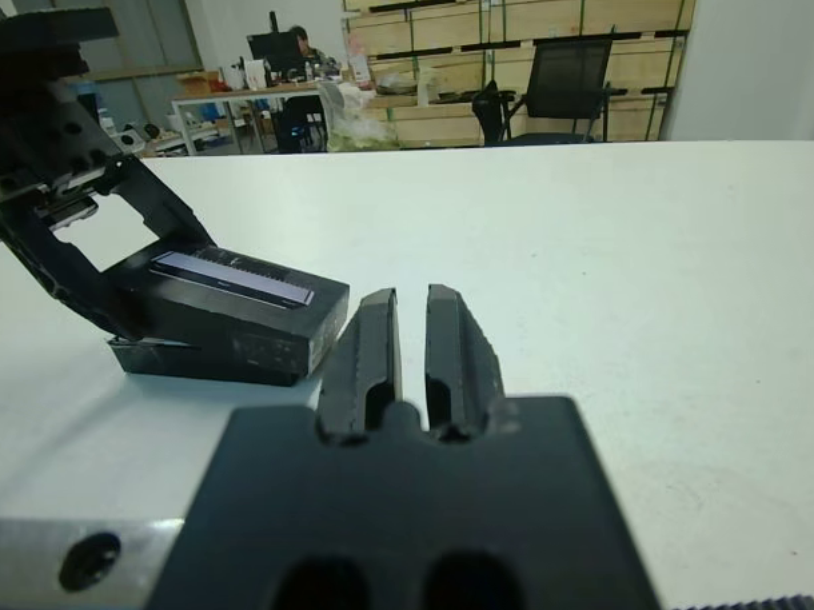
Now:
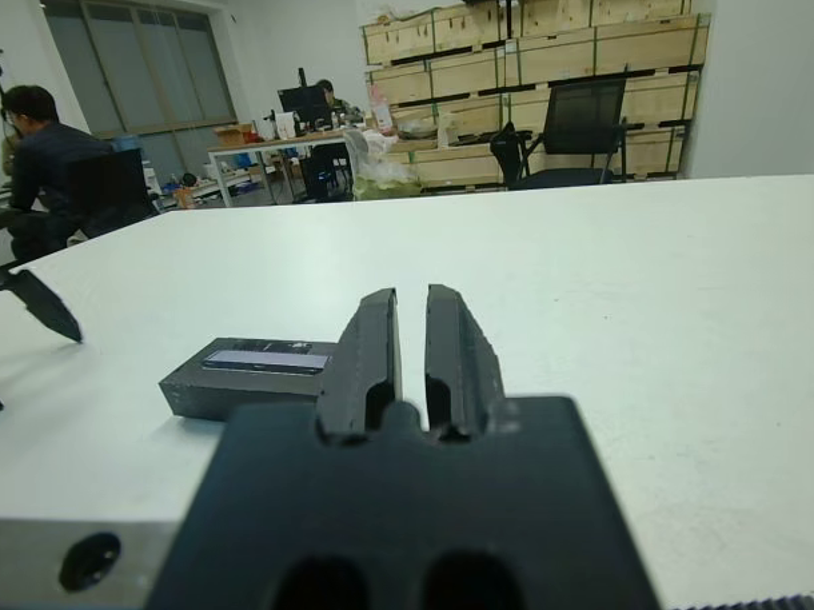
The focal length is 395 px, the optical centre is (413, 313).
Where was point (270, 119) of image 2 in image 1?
[238, 67]
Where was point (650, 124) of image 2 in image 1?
[633, 90]
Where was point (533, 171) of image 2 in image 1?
[514, 134]
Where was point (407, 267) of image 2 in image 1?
[384, 225]
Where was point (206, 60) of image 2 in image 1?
[168, 0]
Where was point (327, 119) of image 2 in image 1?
[301, 70]
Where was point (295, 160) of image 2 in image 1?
[266, 114]
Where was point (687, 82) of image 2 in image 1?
[673, 47]
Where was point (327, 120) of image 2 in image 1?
[301, 71]
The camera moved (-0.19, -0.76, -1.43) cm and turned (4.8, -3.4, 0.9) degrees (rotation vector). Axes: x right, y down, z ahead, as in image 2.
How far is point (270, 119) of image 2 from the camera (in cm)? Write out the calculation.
Match in image 1: (238, 67)
Lens distortion: small
Corrected for the turn = (238, 67) rotated by (-4.8, 3.4, -0.9) degrees = (269, 118)
Shift in x = 269 - 270 = -1 px, too small to triangulate
Estimated depth ≈ 369.1 cm
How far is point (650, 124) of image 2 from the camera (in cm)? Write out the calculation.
Match in image 1: (633, 90)
Lens distortion: small
Corrected for the turn = (633, 90) rotated by (-4.8, 3.4, -0.9) degrees = (651, 121)
Shift in y = 121 - 124 = -3 px, too small to triangulate
Estimated depth ≈ 239.7 cm
